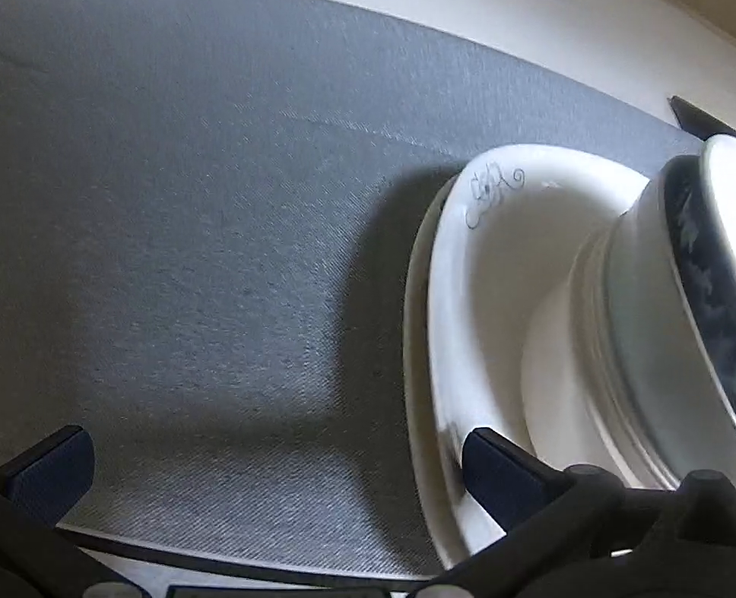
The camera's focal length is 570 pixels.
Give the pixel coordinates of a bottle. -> Not in view
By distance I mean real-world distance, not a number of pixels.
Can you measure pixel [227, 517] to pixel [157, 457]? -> 3.0 centimetres
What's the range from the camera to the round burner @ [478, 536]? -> Round burner not found
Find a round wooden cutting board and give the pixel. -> Not in this picture
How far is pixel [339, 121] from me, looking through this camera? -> 26.1 centimetres
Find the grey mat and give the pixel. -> [145, 213]
